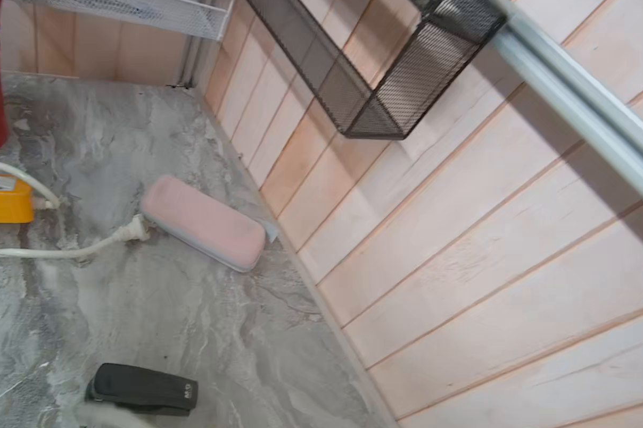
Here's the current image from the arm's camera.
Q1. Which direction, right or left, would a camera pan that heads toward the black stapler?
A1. left

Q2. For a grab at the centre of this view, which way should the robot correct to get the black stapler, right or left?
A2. left

